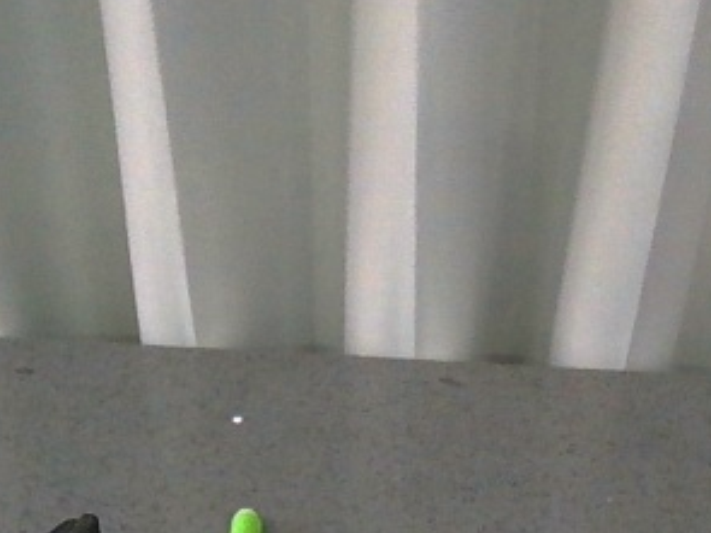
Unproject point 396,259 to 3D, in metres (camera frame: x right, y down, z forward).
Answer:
(0.027, -0.004, 0.626)

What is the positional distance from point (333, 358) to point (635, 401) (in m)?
0.21

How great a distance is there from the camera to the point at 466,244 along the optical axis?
2.068 ft

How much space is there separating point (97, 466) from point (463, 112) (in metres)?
0.30

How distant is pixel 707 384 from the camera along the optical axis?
2.113ft

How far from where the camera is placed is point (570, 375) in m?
0.65

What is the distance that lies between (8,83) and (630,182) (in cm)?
39.5

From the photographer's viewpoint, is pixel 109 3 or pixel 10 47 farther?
pixel 10 47

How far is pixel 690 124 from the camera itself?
578 mm

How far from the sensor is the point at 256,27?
1.952ft

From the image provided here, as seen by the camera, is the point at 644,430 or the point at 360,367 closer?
the point at 644,430

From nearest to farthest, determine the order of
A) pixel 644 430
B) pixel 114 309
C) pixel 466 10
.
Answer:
1. pixel 466 10
2. pixel 644 430
3. pixel 114 309

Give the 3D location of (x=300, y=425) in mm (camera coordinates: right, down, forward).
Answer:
(-34, 99, 595)

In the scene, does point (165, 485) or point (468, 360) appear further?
point (468, 360)

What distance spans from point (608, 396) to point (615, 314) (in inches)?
2.19

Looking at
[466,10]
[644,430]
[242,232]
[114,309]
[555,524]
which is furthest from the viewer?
[114,309]

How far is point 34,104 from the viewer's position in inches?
25.16

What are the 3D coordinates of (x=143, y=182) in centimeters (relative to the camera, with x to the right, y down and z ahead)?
(-13.1, -5.1, 61.4)

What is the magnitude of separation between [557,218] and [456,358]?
0.12 m

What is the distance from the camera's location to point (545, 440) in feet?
1.92

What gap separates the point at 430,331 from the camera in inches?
25.67

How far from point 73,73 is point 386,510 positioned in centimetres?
33.7

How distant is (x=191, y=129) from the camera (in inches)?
23.53
